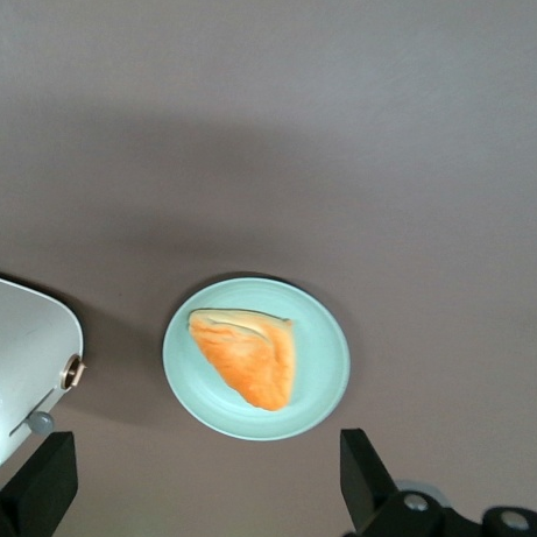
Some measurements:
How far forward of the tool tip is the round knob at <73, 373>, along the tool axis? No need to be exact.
Roughly 33 centimetres ahead of the tips.
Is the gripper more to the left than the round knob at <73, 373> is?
no
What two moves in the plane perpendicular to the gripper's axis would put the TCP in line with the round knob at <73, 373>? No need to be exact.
Move 17 centimetres left and 10 centimetres down.
